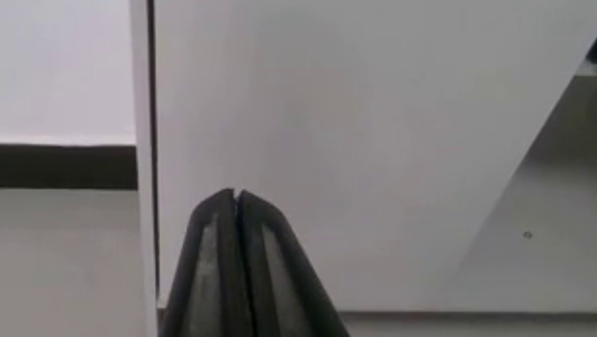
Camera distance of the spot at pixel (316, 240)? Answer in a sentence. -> The spot at pixel (316, 240) lies at roughly 44.3 cm from the camera.
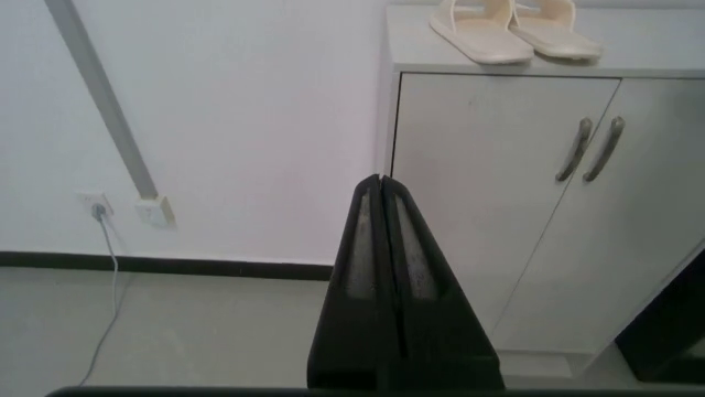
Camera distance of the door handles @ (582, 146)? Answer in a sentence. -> The door handles @ (582, 146) lies at roughly 40.4 cm from the camera.
